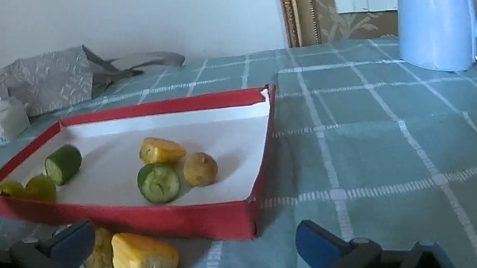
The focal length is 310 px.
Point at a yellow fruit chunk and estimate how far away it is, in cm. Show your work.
Pixel: (155, 149)
Edge pixels: (139, 150), (186, 150)
Size in the image = 186 - 139 = 47 px
True size ≈ 4.5 cm
Depth = focal length * true size / size in the image = 310 * 4.5 / 47 = 29.7 cm
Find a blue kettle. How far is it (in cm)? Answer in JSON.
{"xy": [439, 29], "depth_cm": 33.2}
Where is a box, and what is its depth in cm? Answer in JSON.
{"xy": [228, 125], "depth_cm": 34.2}
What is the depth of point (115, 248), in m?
0.19
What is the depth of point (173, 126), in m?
0.38
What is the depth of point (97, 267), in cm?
19.2
